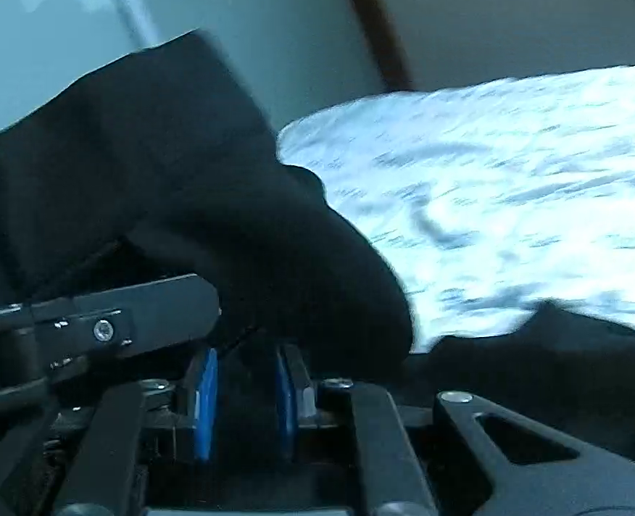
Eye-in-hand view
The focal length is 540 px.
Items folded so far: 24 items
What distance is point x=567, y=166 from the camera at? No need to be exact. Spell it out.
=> Forty-three centimetres
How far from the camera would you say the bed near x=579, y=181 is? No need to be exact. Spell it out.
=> Forty centimetres
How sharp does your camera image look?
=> Somewhat soft and blurry
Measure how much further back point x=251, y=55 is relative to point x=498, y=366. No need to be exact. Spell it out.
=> One hundred ten centimetres
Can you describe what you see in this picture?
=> A dark gripper with blue pads is in front of black fabric, with a crumpled, pale blue-white fabric surface behind it.
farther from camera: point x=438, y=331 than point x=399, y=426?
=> Yes
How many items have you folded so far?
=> I have folded 24 items so far.
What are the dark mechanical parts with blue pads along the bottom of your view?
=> Gripper fingers
